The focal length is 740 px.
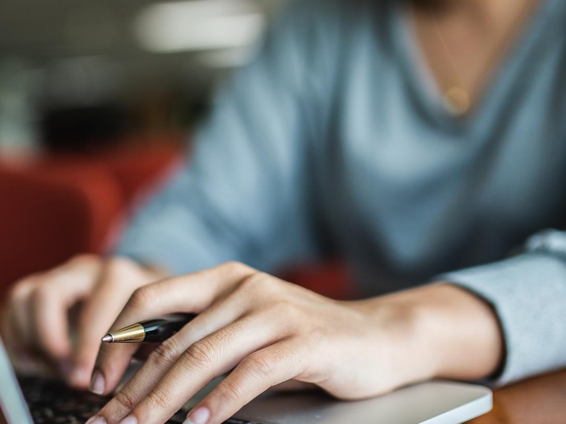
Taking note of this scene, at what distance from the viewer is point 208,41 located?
10.2 metres

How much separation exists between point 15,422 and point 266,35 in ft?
2.86

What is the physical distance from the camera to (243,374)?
13.9 inches

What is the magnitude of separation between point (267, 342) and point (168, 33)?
965 centimetres

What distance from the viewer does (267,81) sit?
100cm

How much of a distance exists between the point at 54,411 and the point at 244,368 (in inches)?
6.0

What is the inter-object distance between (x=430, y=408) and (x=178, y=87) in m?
12.5

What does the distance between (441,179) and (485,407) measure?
49 centimetres

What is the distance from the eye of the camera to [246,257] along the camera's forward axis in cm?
100

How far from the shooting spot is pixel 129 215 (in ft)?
4.67

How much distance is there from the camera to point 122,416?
1.14ft

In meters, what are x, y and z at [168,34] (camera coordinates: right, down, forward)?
(-1.50, -2.33, 9.68)

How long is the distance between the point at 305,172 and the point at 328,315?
2.09ft

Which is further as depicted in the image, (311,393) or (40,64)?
(40,64)

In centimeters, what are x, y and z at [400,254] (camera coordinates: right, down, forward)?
(14, 5, 88)

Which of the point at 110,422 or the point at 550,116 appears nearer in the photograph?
the point at 110,422

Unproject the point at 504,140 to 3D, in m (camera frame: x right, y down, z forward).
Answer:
(0.24, -0.08, 0.80)

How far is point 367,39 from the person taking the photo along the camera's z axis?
3.12 feet

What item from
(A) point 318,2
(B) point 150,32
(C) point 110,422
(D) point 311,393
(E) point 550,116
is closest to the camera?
(C) point 110,422

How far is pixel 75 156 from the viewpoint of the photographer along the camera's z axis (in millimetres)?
3602

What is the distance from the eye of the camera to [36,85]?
11.9m

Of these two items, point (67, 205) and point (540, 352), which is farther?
point (67, 205)

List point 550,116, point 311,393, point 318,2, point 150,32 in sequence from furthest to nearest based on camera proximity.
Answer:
point 150,32 → point 318,2 → point 550,116 → point 311,393
